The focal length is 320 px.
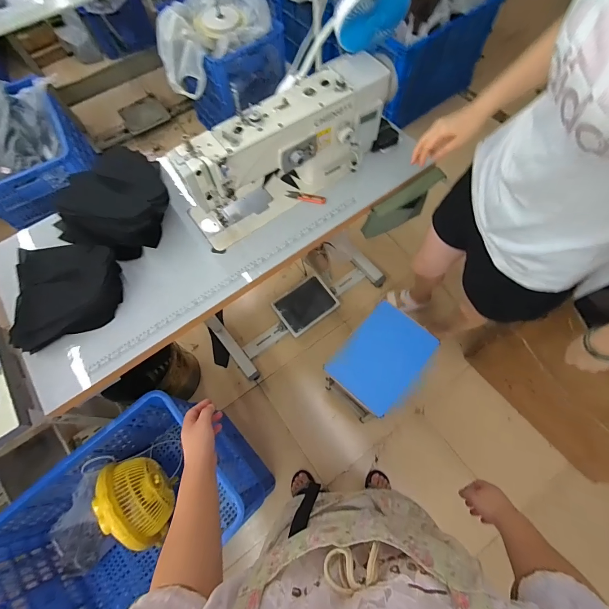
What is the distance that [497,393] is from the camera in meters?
1.362

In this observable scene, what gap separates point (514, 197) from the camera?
57.1cm

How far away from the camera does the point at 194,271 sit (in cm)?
82.7

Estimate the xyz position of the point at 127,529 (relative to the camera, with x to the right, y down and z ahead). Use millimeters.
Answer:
(-439, 559, 796)

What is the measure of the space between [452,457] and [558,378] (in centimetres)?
51.0

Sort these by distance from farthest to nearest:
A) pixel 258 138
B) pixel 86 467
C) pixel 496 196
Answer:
pixel 86 467, pixel 258 138, pixel 496 196

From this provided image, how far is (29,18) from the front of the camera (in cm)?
154.3

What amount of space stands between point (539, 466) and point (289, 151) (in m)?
1.515

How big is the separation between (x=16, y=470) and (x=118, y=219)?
1211 millimetres

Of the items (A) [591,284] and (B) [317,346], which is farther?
(B) [317,346]

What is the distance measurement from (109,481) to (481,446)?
137.6cm

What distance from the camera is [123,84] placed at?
2.014 metres

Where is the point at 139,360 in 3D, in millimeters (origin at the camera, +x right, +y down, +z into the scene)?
(-395, 135, 771)

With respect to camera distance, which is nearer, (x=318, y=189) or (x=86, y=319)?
(x=86, y=319)

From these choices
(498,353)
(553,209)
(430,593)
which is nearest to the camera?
(430,593)

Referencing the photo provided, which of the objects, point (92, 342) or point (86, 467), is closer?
point (92, 342)

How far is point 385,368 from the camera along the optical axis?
3.339 ft

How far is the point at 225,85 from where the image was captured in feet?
4.965

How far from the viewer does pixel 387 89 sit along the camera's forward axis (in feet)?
2.657

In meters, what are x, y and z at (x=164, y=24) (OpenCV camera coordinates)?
(-0.646, -1.286, 1.476)

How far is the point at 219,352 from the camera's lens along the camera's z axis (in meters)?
1.483

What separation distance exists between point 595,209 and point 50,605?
144.8cm

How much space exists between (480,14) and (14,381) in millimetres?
2478
